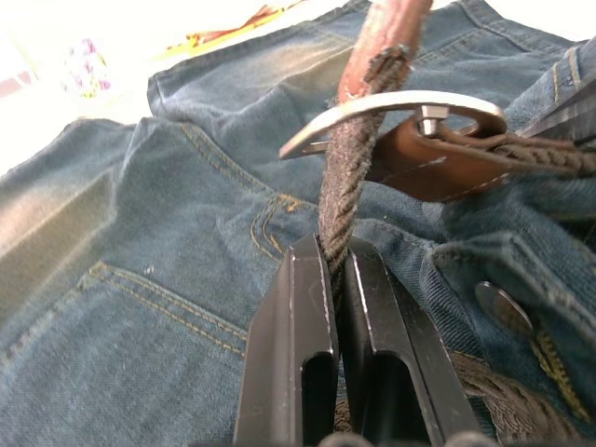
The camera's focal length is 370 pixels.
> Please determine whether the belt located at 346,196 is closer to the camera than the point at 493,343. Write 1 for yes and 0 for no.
1
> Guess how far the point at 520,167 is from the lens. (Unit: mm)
78 mm
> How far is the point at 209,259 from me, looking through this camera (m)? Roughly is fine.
0.19 m
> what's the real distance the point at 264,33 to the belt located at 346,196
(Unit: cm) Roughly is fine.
46 cm
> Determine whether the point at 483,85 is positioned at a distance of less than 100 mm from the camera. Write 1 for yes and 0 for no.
0
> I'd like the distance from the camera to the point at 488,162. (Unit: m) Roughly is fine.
0.08 m
